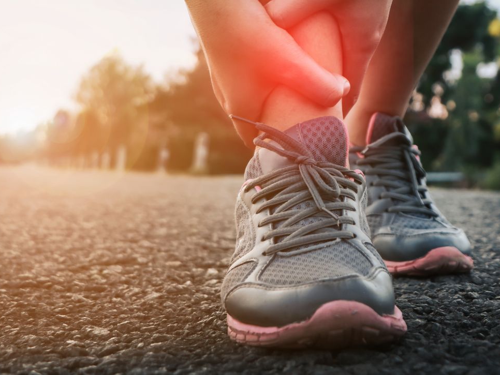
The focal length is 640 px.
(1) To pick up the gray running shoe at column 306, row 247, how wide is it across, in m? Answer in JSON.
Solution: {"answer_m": 0.081}
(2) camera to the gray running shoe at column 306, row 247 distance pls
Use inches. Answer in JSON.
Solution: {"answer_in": 14.9}
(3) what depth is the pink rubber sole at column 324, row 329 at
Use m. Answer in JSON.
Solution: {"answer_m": 0.331}
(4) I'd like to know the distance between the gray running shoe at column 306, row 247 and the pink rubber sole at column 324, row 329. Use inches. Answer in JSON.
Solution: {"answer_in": 2.4}
